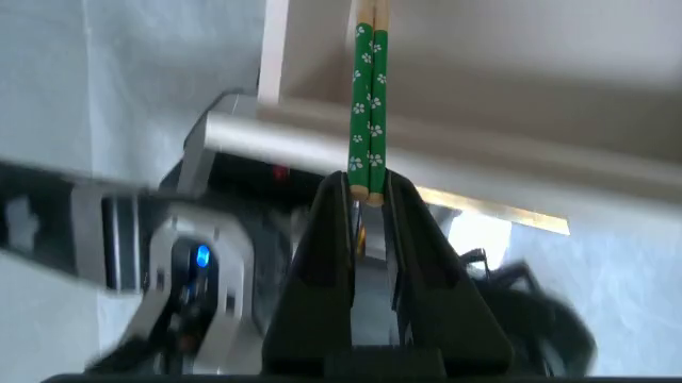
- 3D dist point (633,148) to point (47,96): 1.233 m.
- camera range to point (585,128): 0.338 m.
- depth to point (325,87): 0.369 m.
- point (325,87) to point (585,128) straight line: 0.263 m.
